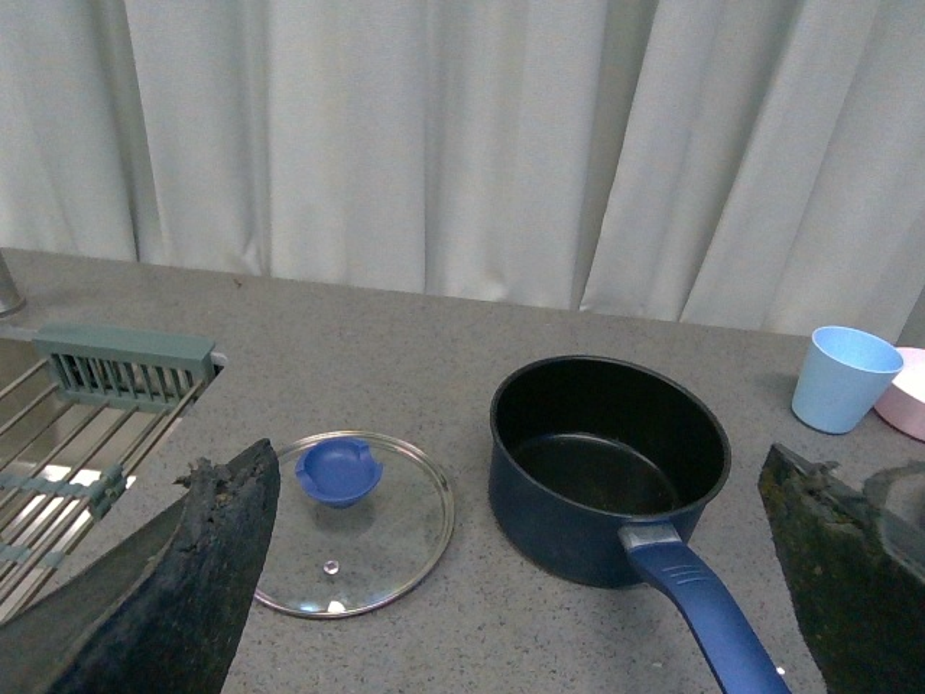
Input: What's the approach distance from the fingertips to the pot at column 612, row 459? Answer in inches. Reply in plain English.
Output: Approx. 11.9 inches.
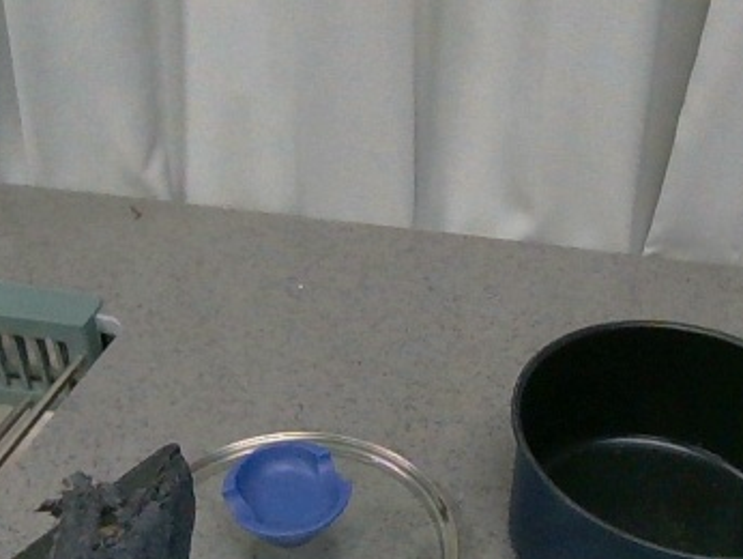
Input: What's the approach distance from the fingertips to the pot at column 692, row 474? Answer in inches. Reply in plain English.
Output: Approx. 11.9 inches.
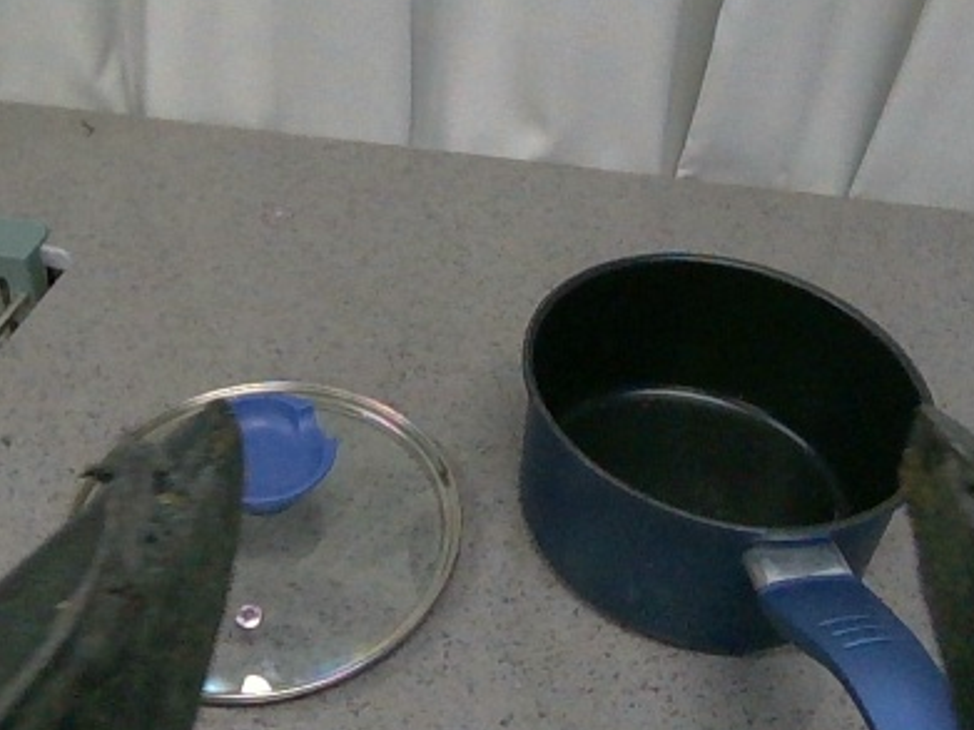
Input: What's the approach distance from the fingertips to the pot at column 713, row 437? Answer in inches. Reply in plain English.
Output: Approx. 11.8 inches.
